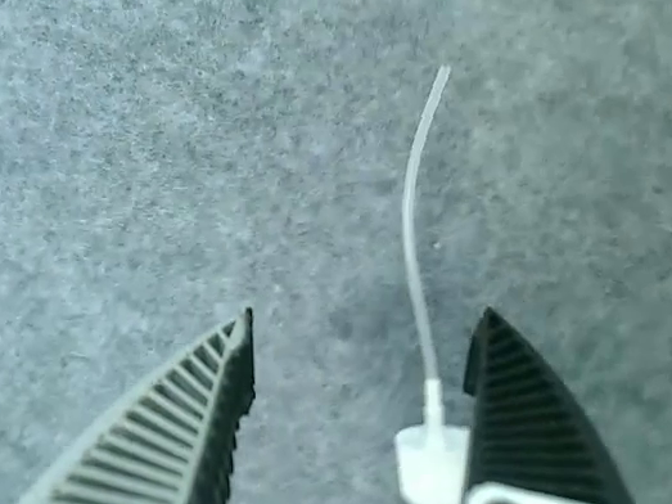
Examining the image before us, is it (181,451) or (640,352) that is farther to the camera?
(640,352)

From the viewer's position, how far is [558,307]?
6.87 inches

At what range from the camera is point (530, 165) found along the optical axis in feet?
0.577

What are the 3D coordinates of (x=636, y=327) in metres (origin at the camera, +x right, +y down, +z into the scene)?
(0.088, 0.022, 0.173)

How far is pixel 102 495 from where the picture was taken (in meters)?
0.081

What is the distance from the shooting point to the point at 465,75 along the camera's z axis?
0.581ft

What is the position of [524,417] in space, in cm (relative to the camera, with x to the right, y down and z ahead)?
(3.1, 2.7, 9.7)

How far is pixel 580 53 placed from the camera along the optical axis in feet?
0.576

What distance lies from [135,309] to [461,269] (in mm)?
102

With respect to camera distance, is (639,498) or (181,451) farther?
(639,498)

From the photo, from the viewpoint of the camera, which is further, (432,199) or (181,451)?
(432,199)

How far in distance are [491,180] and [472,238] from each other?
1.8 centimetres

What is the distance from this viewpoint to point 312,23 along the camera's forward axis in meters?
0.180

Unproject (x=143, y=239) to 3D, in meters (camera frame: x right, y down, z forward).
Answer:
(-0.061, -0.004, 0.181)

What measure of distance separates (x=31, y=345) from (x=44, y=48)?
95 millimetres

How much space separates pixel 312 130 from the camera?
0.588 feet

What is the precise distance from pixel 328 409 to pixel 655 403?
96mm

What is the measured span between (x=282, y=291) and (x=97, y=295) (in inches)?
2.32

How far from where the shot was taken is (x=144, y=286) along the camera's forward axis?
0.592ft

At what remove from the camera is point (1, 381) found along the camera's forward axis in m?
0.182

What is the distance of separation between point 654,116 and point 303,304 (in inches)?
4.60
